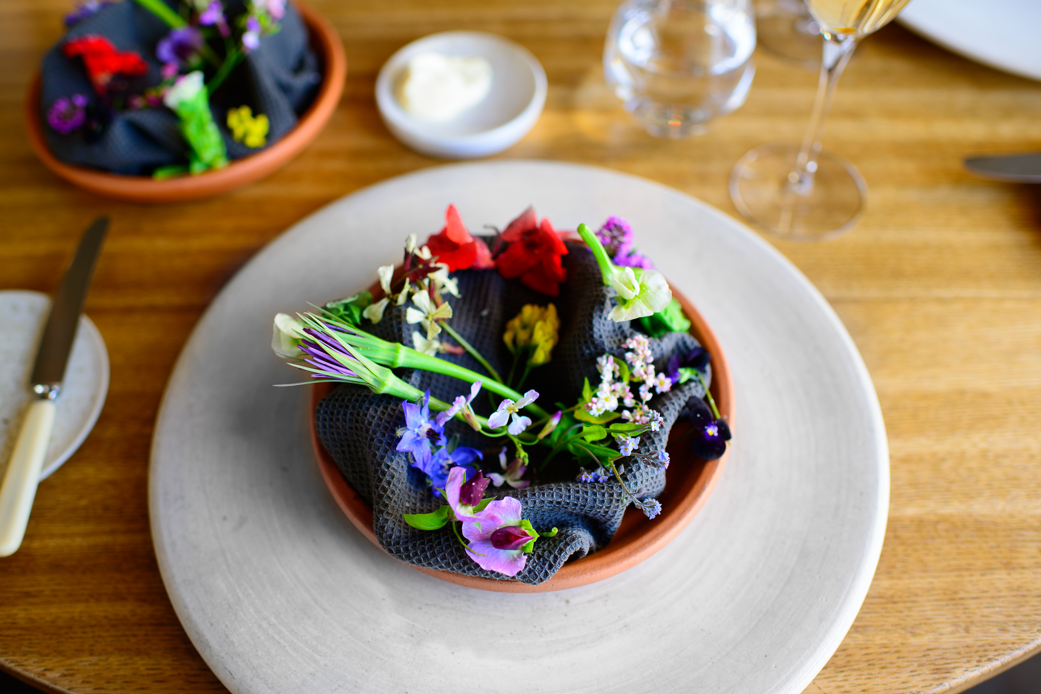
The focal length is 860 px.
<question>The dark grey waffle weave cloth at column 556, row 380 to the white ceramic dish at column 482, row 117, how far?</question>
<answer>around 21.3 centimeters</answer>
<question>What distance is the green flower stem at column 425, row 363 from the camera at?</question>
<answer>around 31.2 centimeters</answer>
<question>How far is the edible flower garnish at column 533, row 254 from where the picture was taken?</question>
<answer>around 34.8 centimeters</answer>
